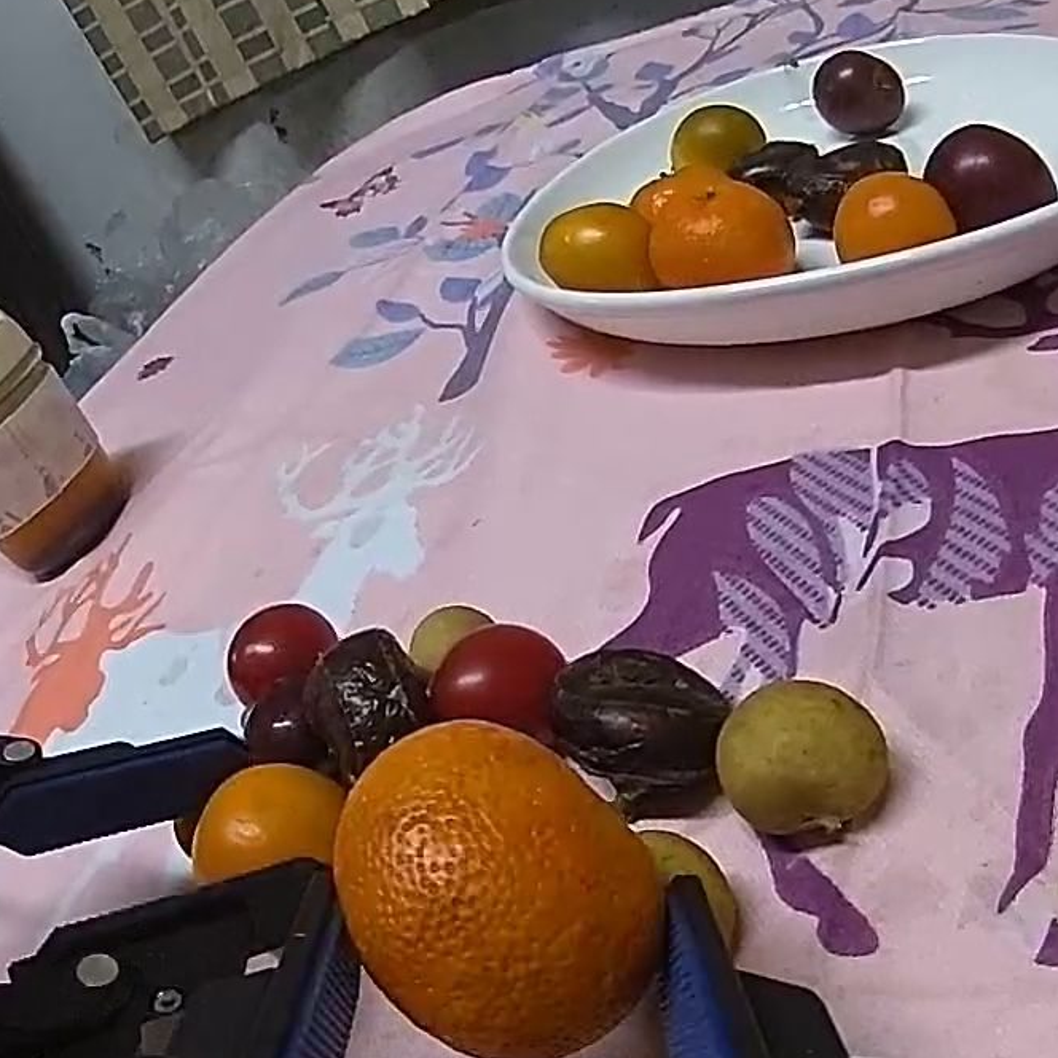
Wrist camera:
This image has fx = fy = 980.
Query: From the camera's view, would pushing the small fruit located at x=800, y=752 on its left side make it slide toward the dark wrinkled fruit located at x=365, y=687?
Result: no
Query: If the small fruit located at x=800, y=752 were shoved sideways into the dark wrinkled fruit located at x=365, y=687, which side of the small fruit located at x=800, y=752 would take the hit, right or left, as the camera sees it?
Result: left
